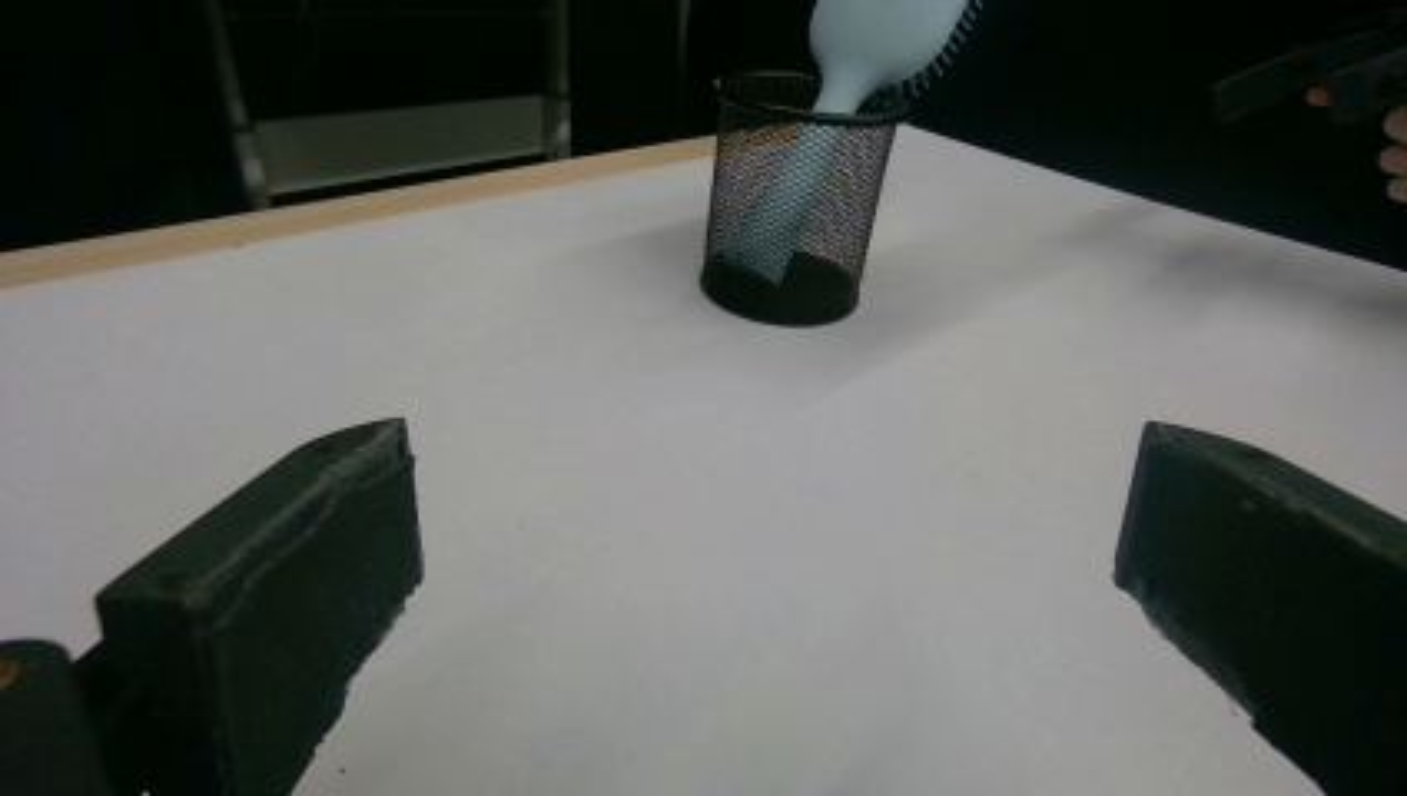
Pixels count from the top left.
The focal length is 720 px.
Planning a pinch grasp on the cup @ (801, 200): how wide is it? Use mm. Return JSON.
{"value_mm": 75}
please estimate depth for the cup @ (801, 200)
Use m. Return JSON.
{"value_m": 0.315}
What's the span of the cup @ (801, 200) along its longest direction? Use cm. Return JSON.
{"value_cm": 12.3}
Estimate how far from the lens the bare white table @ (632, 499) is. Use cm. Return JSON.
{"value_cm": 24.2}
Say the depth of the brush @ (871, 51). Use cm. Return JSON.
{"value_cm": 32.1}
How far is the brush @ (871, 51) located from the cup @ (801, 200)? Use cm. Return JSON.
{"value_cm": 7.7}
